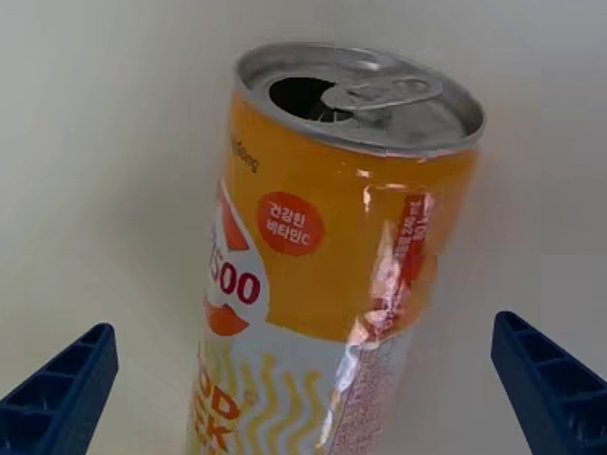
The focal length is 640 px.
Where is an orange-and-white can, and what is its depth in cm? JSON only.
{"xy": [323, 300], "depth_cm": 12.5}
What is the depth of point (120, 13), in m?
0.176
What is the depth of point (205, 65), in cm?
17.3
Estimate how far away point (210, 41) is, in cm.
16.9
